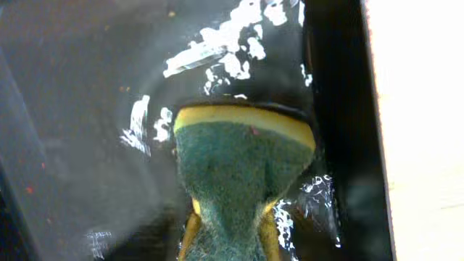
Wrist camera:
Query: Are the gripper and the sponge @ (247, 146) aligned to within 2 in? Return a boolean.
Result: True
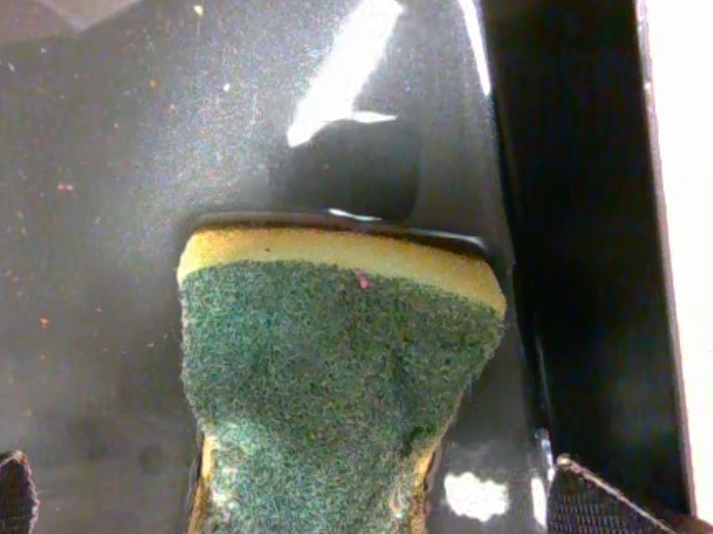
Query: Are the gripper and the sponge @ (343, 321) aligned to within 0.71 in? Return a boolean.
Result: False
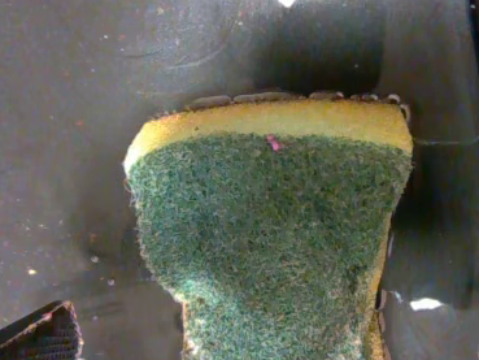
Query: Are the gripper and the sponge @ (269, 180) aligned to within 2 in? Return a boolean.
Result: True
